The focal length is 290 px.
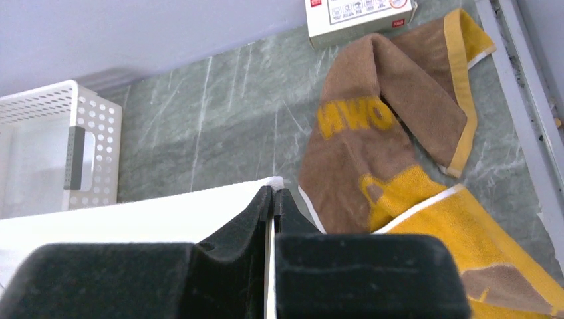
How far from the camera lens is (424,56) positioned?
0.992 feet

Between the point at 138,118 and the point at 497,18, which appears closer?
the point at 497,18

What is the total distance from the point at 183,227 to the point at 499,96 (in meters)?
0.322

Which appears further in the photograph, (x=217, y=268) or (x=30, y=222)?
(x=30, y=222)

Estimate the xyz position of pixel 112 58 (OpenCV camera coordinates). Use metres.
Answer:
(-0.241, -0.138, 0.395)

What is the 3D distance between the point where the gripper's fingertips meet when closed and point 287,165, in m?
0.198

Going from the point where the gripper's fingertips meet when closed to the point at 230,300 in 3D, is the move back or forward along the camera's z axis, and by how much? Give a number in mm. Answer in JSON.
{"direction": "back", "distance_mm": 96}

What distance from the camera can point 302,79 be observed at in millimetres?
358

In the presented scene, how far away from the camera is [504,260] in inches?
9.03

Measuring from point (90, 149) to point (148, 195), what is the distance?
0.097 m

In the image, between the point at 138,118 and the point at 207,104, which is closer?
the point at 207,104

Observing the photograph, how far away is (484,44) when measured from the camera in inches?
11.65

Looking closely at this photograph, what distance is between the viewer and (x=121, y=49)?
380mm

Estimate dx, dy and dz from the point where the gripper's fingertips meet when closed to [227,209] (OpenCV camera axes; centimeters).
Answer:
(-3.4, 1.6, 4.3)

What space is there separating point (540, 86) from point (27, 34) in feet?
1.850

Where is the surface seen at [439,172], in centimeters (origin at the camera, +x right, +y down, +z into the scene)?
(15.6, 1.5, 29.3)

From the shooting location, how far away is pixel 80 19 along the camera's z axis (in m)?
0.321

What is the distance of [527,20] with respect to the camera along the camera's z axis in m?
0.302

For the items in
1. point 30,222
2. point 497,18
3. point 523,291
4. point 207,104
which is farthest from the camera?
point 207,104

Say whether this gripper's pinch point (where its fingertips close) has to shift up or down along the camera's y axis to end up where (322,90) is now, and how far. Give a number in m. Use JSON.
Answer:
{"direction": "up", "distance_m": 0.094}

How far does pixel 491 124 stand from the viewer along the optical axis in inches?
11.24

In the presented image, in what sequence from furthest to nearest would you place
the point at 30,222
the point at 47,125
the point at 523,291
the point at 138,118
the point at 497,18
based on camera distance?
the point at 47,125 > the point at 138,118 > the point at 497,18 > the point at 30,222 > the point at 523,291

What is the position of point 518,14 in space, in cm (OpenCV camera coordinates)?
(24.7, -15.3, 30.5)

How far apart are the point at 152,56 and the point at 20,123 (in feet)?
0.997

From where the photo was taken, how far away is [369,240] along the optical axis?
34 millimetres

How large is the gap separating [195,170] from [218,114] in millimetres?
81

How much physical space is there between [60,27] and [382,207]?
40.7cm
